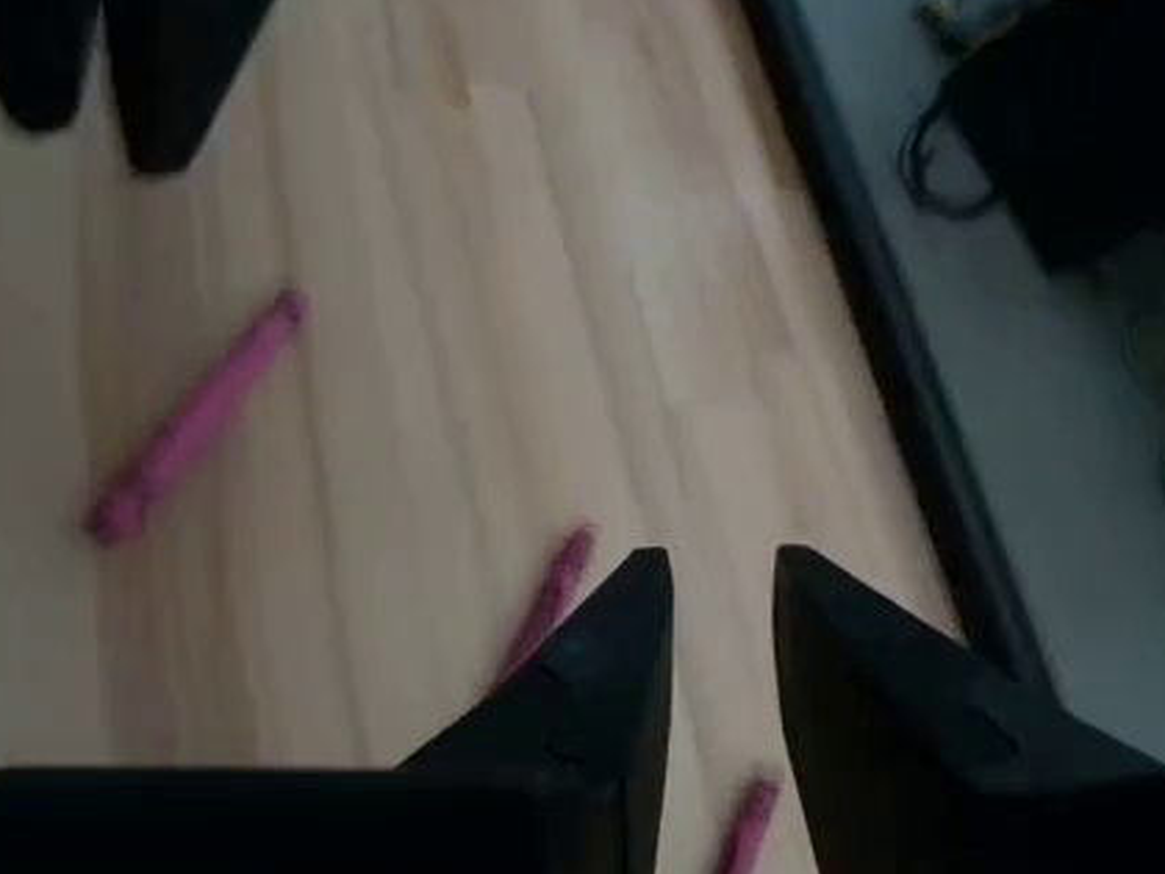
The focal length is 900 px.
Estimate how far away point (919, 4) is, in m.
2.452
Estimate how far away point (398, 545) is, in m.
0.230
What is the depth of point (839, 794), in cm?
8.6
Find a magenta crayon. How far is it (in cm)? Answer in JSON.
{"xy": [170, 456], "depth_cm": 20.5}
